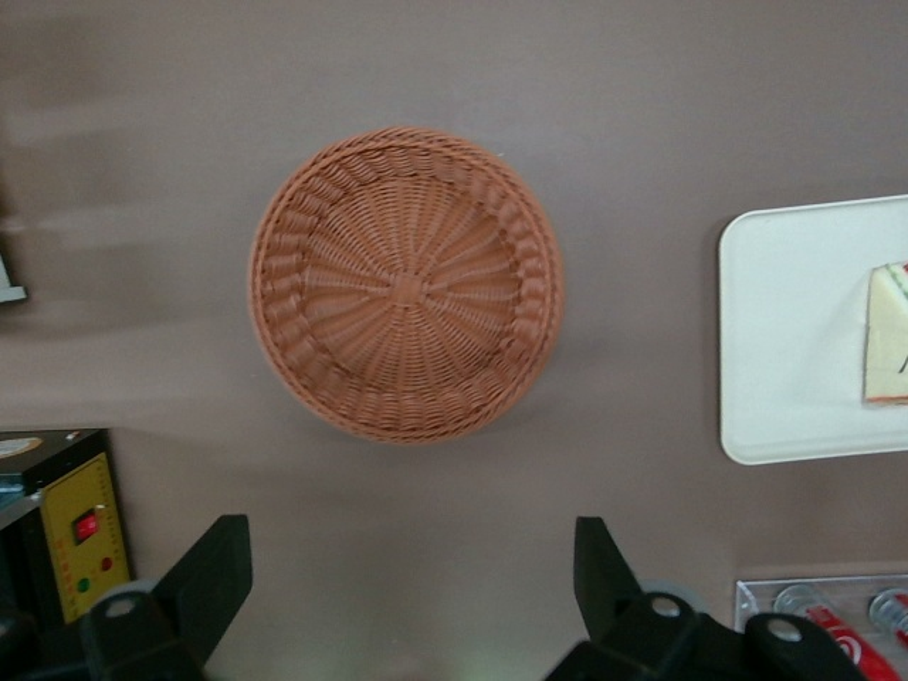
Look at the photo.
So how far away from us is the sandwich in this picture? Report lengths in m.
about 0.560 metres
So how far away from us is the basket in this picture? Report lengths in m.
about 0.539 metres
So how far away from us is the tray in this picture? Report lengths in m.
about 0.564 metres
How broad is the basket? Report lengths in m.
about 0.287 metres
